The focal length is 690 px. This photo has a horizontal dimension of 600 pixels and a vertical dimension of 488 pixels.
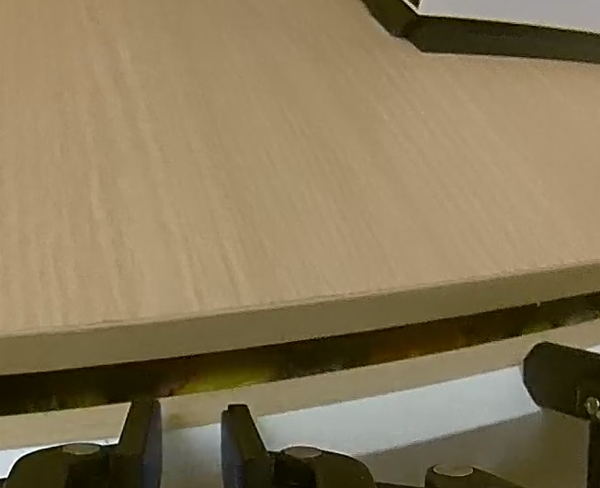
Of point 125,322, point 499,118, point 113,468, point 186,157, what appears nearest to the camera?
point 113,468

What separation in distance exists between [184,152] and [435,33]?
0.147 meters

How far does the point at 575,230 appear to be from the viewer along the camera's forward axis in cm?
22.9

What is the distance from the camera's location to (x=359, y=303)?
0.617ft

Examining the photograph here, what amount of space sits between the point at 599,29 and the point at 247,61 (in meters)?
0.193

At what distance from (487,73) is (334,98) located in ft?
0.291

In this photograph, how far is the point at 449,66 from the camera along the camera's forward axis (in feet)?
0.987

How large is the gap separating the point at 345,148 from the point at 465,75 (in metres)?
0.094

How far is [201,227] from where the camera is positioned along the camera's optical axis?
7.61 inches

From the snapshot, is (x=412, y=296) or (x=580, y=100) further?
(x=580, y=100)

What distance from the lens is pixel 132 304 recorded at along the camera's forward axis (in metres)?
0.168

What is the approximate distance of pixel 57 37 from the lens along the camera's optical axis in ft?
0.855

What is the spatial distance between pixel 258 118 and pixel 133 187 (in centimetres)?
5.9

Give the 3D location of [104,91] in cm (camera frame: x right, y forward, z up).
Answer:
(-6.9, 23.6, 5.5)

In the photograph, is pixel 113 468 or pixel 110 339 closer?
pixel 113 468

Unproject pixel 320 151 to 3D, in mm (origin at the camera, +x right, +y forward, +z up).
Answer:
(7, 232, 31)

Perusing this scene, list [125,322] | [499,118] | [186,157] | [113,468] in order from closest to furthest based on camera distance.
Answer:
1. [113,468]
2. [125,322]
3. [186,157]
4. [499,118]

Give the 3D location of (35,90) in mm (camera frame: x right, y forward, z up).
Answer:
(-94, 230, 56)

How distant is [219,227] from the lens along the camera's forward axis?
0.638 feet

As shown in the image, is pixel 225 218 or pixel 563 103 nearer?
pixel 225 218

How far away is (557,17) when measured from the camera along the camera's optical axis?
12.29 inches

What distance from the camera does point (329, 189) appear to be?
0.217 m

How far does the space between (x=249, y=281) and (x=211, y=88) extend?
97 mm
